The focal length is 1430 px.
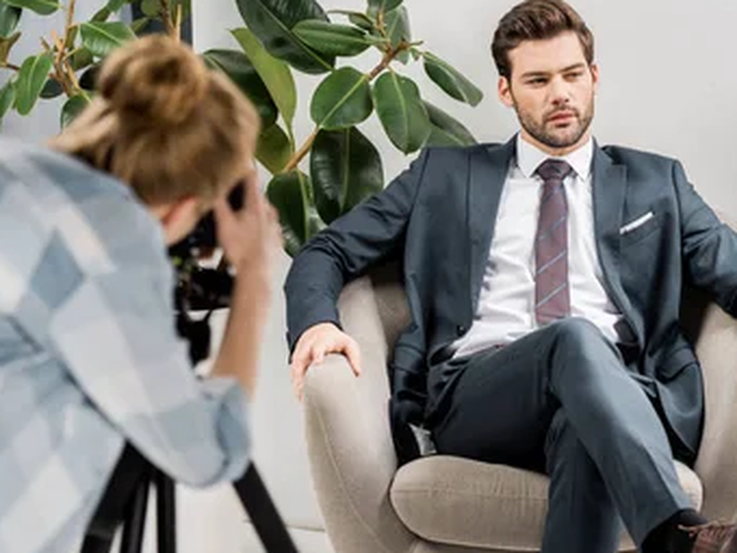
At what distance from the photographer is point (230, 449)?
122 cm

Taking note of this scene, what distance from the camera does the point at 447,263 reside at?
8.58 ft

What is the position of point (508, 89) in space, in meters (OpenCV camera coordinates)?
(0.26, -0.35, 2.69)

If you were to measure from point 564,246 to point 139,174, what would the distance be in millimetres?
1515

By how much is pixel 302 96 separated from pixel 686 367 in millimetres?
1394

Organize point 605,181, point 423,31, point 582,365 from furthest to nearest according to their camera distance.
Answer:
point 423,31 > point 605,181 > point 582,365

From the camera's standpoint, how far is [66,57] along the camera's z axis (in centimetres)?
303

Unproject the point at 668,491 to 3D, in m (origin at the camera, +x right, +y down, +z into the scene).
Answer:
(0.42, 0.30, 2.01)

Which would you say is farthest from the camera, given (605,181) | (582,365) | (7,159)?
(605,181)

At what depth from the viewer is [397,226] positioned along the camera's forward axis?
8.69ft

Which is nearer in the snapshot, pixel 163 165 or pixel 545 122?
pixel 163 165

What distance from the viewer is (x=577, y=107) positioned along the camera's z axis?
262 centimetres

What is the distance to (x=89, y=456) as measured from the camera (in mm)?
1208

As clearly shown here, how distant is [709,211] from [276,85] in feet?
3.11

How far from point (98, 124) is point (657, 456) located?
1119 mm

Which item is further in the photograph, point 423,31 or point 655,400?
point 423,31

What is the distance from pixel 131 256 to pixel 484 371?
4.36ft

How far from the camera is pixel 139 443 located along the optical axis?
1.17m

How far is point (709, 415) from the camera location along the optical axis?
2.38 m

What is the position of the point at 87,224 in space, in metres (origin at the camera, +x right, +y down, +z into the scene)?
(-0.22, -0.04, 1.14)

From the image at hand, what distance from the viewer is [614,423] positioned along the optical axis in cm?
208

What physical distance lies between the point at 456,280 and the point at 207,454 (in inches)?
56.7

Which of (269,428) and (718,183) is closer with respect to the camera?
(718,183)
